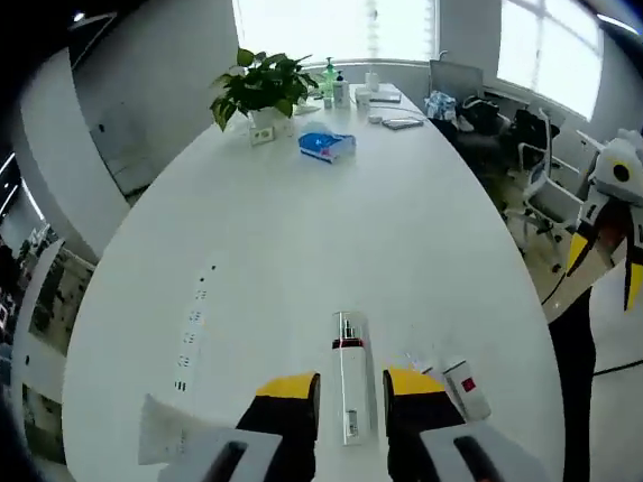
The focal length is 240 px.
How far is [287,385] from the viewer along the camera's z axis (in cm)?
8.8

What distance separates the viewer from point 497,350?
0.768ft

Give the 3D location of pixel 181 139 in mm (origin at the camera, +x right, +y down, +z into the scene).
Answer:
(-1537, -1127, 2078)

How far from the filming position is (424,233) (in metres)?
0.395

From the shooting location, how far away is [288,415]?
68 millimetres

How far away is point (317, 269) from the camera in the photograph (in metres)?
0.378

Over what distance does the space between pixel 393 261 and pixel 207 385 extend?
348 mm

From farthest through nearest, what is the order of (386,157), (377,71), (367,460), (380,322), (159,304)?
(377,71) > (386,157) > (159,304) > (380,322) > (367,460)

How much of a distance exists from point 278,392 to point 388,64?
2235 millimetres

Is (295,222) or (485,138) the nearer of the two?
(295,222)

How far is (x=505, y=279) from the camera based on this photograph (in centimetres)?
30.3

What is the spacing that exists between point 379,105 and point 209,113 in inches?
71.31

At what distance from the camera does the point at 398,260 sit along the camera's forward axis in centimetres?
36.5

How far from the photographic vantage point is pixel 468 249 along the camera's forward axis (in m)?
0.356

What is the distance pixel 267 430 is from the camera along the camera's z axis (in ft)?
0.194

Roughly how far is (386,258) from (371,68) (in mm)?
1970

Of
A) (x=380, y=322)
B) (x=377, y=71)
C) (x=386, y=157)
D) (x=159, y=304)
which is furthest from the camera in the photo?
(x=377, y=71)

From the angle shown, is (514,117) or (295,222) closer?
(295,222)

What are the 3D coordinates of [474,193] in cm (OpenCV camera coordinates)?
(34.3, -11.9, 45.4)

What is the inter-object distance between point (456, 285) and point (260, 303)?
0.998 feet

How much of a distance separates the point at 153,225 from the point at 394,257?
2.176 feet

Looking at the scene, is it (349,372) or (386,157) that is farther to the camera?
(386,157)

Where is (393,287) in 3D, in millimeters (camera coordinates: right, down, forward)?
(106, 68, 334)
